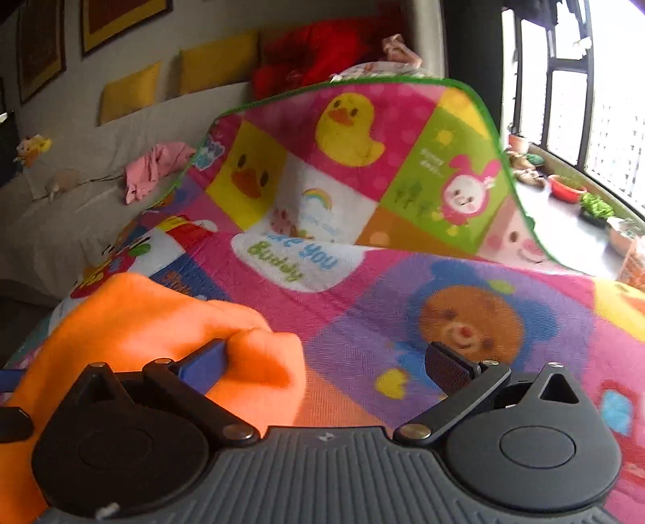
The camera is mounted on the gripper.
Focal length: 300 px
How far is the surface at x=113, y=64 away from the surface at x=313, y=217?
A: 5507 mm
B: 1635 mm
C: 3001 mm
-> B: 1635 mm
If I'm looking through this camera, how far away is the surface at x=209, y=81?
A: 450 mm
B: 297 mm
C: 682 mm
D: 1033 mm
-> D: 1033 mm
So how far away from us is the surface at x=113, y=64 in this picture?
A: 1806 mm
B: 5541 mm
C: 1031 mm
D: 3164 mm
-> C: 1031 mm
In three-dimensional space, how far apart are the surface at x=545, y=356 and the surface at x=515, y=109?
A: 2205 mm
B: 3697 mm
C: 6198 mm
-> B: 3697 mm
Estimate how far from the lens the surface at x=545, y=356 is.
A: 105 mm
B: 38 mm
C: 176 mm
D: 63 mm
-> C: 176 mm
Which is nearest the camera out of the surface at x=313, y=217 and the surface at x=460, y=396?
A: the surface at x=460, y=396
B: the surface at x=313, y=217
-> A: the surface at x=460, y=396
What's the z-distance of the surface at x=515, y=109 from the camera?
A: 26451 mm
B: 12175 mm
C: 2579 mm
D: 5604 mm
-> C: 2579 mm
